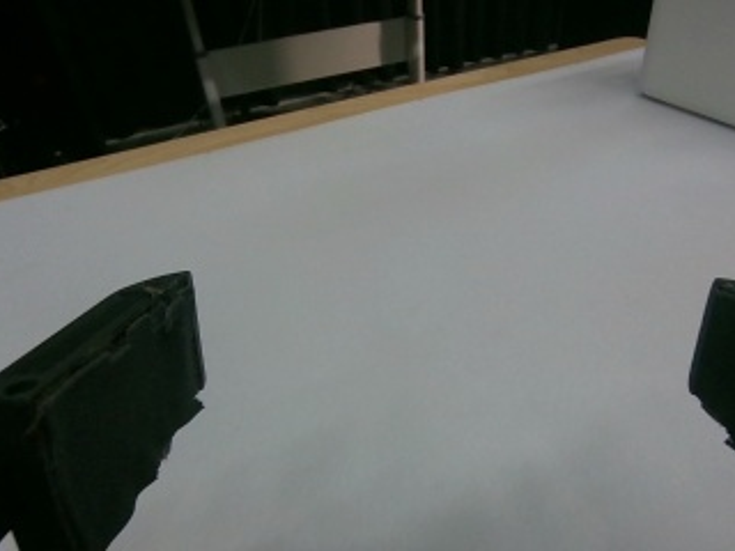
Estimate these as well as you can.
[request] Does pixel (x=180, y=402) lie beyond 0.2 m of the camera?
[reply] no
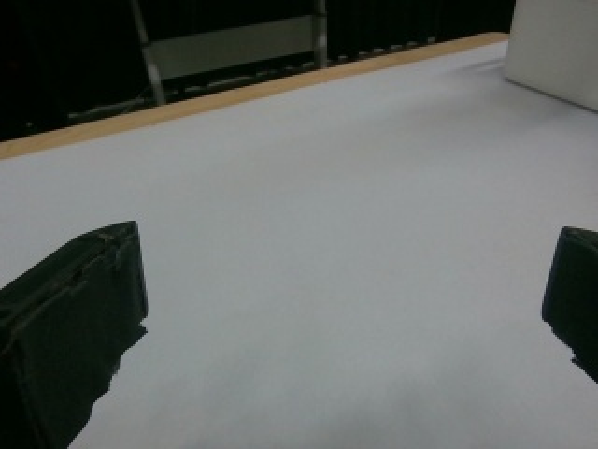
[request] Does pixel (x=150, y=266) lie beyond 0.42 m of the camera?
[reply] no
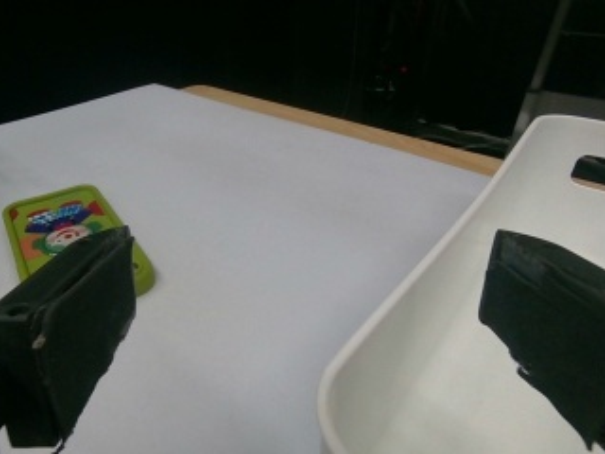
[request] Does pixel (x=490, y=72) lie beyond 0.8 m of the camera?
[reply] yes
